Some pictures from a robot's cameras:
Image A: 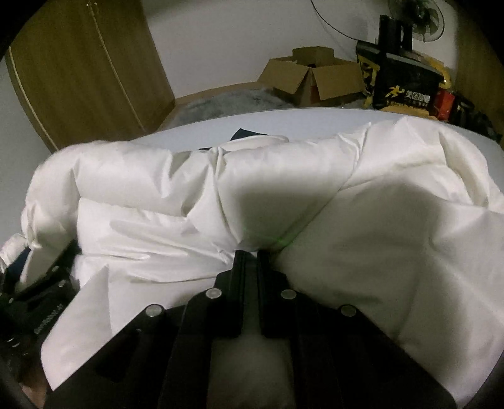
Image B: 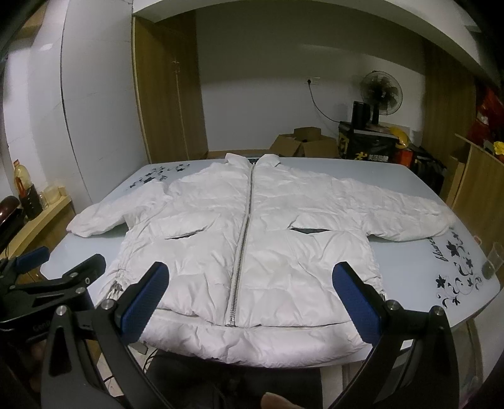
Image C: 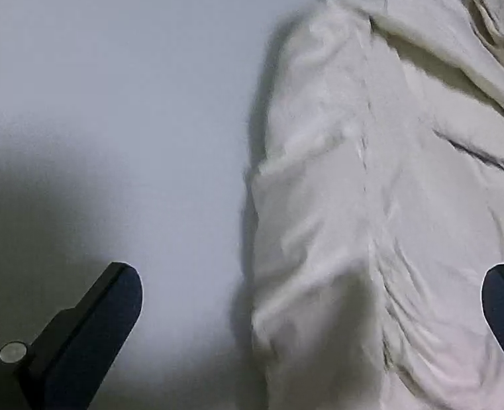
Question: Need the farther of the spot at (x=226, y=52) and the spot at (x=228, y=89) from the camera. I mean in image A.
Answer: The spot at (x=228, y=89).

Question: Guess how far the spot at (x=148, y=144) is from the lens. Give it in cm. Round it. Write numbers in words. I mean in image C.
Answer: Sixteen centimetres.

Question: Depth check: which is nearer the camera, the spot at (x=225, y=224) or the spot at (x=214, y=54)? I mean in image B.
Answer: The spot at (x=225, y=224).

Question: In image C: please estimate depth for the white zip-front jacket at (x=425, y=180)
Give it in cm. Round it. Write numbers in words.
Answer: Twenty-two centimetres.

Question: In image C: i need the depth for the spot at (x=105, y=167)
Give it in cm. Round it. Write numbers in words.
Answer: Fifteen centimetres.

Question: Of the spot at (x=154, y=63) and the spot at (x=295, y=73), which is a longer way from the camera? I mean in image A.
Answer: The spot at (x=154, y=63).

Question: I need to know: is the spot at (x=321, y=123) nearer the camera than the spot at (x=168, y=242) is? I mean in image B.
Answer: No.

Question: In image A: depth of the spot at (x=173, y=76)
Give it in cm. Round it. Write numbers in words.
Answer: One hundred forty-four centimetres.

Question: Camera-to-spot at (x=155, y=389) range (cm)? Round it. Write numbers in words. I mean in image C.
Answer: Fourteen centimetres.

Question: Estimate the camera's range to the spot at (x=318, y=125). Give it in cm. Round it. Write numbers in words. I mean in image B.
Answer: One hundred eighty-seven centimetres.

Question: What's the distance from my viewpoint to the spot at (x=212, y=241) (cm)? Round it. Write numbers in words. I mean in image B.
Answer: Thirty-four centimetres.

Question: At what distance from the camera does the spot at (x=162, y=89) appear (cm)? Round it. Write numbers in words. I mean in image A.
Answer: One hundred twenty-nine centimetres.

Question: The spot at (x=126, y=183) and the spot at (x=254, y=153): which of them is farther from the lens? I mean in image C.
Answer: The spot at (x=254, y=153).

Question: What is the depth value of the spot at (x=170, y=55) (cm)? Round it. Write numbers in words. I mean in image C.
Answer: Eighteen centimetres.

